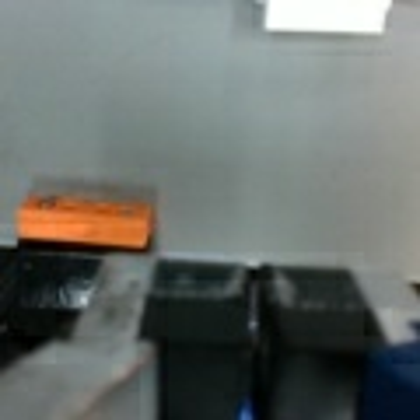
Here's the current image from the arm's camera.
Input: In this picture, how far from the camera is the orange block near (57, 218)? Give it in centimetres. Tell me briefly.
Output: From the lens, the orange block near (57, 218) is about 23.7 cm away.
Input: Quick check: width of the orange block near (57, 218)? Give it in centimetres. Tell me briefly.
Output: The width of the orange block near (57, 218) is 1.9 cm.
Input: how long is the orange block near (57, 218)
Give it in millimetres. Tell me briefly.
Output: The longest visible dimension of the orange block near (57, 218) is 58 mm.
